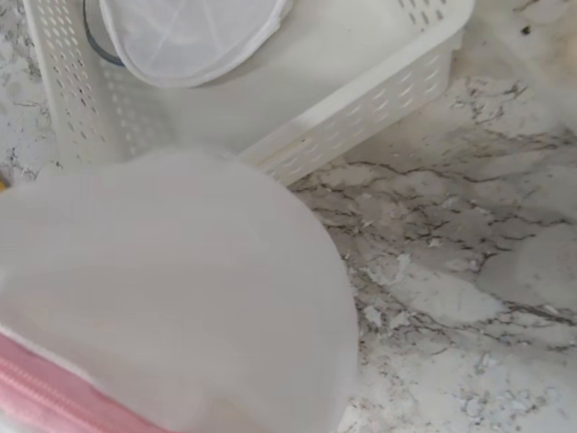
[request] Camera distance of the point at (450, 362)? I need it in inches.
[reply] The depth at the point at (450, 362) is 11.5 inches.
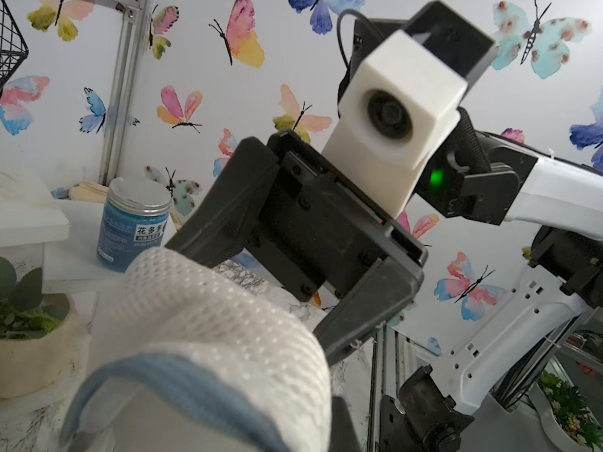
[request] Camera distance of the point at (284, 231)? I need it in inches.
[reply] The depth at the point at (284, 231) is 7.2 inches.
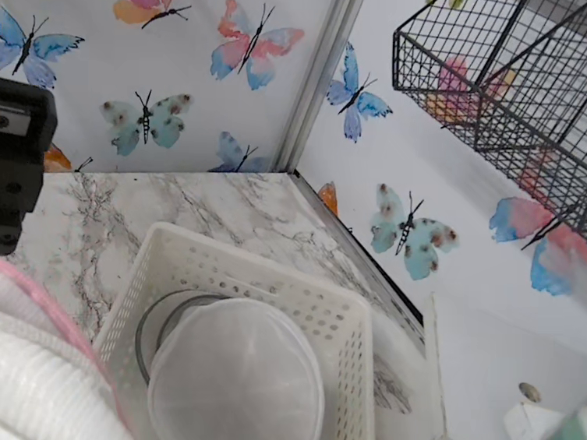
[request] Camera distance of the point at (407, 436)? I need it in inches.
[reply] The depth at the point at (407, 436) is 22.6 inches.
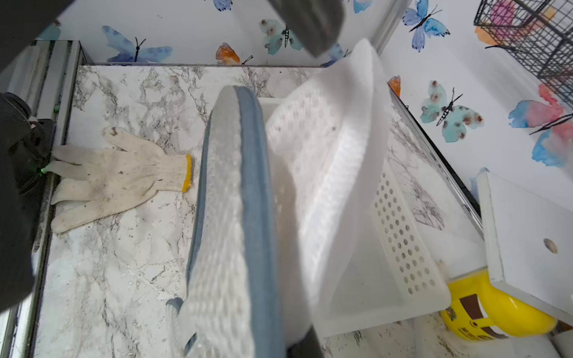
[request] Camera distance of the point at (41, 334)? I need it in inches.
[reply] The depth at the point at (41, 334) is 11.7 inches.
